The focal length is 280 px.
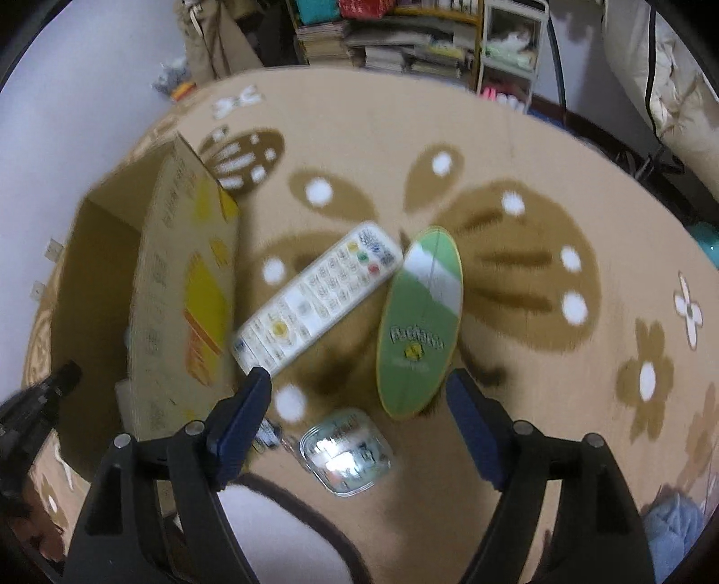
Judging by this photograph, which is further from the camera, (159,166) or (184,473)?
(159,166)

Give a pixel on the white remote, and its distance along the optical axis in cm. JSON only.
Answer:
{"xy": [317, 298], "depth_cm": 19.4}

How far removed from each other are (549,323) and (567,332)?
19mm

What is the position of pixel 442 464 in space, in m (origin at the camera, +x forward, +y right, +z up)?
(0.160, 0.059, -0.115)

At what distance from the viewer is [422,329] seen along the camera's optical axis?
0.620 ft

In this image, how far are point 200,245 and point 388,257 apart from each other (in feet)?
0.442

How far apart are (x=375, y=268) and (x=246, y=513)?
22.5 centimetres

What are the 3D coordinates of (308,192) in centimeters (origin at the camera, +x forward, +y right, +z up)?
(23.8, -4.4, 9.7)

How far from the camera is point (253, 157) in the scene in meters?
0.264

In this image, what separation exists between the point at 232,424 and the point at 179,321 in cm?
9.7

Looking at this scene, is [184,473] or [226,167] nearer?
[184,473]

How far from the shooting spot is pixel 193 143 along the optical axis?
0.299 meters

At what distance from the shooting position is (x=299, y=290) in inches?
7.74

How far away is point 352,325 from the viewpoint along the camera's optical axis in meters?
0.199

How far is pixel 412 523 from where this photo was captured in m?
0.147

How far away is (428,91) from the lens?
0.282 metres

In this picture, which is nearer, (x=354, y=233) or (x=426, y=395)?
(x=426, y=395)

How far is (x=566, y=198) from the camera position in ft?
0.673
